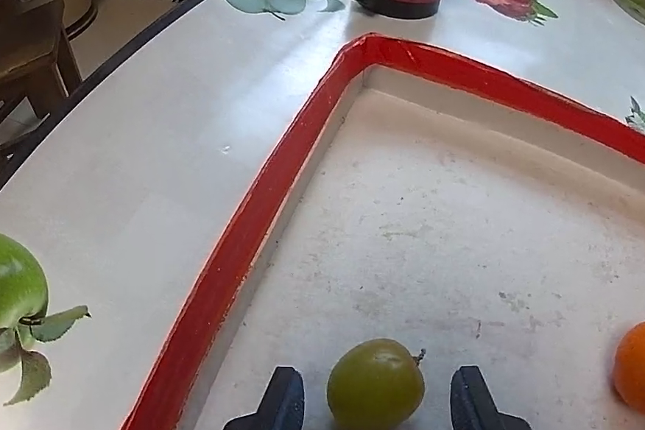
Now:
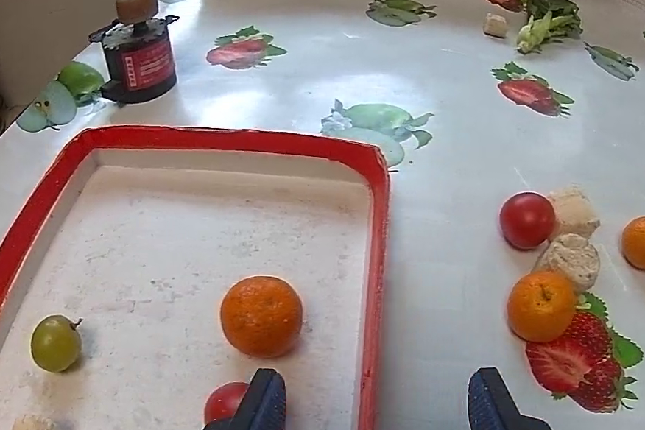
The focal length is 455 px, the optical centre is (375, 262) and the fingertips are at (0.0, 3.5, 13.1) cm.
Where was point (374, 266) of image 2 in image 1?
out of view
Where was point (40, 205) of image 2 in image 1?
[308, 127]
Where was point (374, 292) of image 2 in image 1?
out of view
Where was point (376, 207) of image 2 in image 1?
out of view
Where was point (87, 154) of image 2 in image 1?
[364, 69]
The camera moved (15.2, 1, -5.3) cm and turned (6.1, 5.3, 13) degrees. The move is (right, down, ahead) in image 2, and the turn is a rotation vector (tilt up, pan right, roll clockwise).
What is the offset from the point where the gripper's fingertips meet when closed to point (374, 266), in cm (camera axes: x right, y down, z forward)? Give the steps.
Match in image 1: out of view, so can't triangulate
Depth by eye ≈ 21.8 cm
Right of the camera = (x - centre x) * depth / focal length = (374 - 375) * 21.8 / 455 = 0.0 cm
Down from the camera = (y - centre y) * depth / focal length = (266 - 262) * 21.8 / 455 = 0.2 cm
Offset = (right, down, depth) - fingertips = (0.0, 0.2, 21.8) - (0.0, 3.5, 13.1) = (0.0, -3.3, 8.7) cm
Between the fingers? no
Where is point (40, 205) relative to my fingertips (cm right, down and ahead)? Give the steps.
Match in image 1: (308, 127)
Lens distortion: too large to triangulate
Depth by eye ≈ 21.6 cm
Right of the camera ≈ -20.0 cm
Down from the camera ≈ -3.4 cm
Offset = (right, down, depth) - fingertips = (-20.0, -3.4, 21.6) - (0.0, 3.5, 13.1) = (-20.0, -6.9, 8.5) cm
Between the fingers? no
